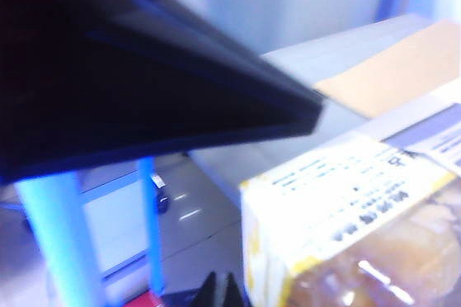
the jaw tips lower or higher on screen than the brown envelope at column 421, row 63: lower
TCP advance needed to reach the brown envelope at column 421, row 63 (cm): 22.4
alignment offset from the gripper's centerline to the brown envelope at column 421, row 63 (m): right by 0.137 / down by 0.031
